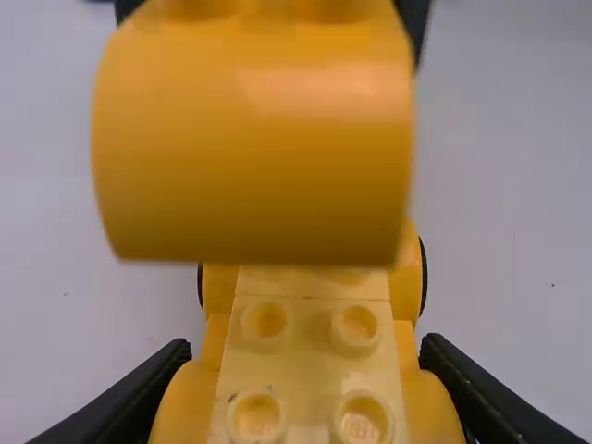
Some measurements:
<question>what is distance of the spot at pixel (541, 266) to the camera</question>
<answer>The depth is 12.7 cm.</answer>
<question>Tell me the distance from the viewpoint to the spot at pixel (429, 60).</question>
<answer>Roughly 24.1 cm.</answer>
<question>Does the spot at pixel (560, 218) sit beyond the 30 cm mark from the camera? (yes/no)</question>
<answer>no</answer>
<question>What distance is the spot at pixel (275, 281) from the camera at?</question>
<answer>Depth: 7.5 cm.</answer>
